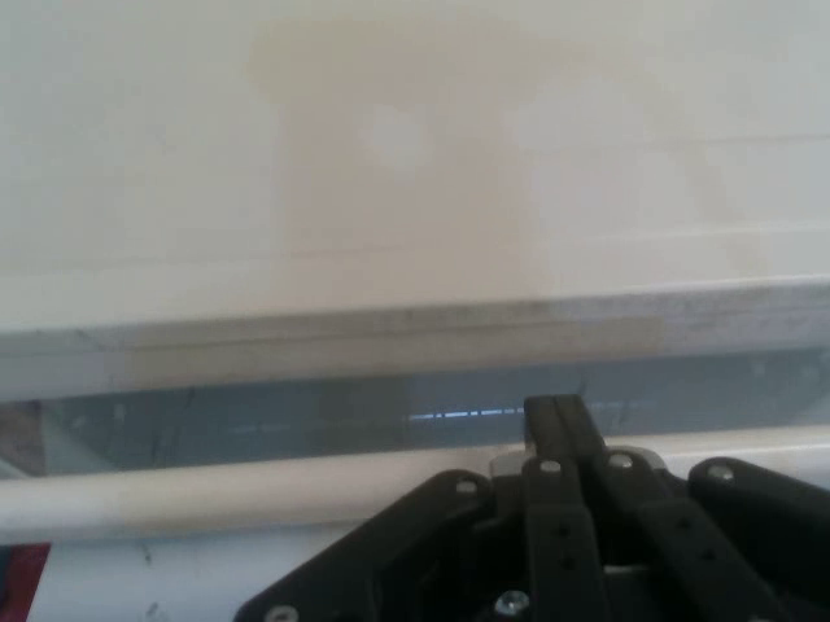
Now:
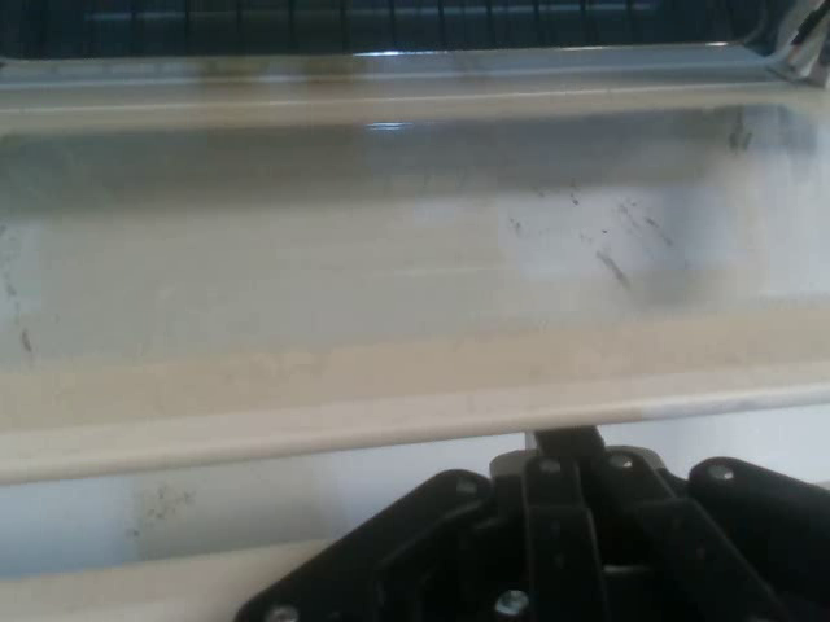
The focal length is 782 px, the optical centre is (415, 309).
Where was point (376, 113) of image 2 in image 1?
hidden
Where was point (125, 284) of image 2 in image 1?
out of view
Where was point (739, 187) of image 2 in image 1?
hidden
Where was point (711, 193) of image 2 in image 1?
hidden
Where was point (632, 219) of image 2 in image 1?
hidden
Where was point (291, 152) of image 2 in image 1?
hidden
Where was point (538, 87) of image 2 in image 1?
hidden
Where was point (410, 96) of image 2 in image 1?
hidden
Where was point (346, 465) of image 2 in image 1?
out of view
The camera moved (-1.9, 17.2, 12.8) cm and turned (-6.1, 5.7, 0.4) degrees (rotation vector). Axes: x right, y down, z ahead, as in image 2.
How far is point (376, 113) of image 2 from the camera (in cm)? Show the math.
In image 1: hidden, so can't triangulate
Estimated depth ≈ 38.2 cm
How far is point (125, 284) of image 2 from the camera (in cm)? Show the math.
In image 1: out of view, so can't triangulate
Estimated depth ≈ 36.3 cm
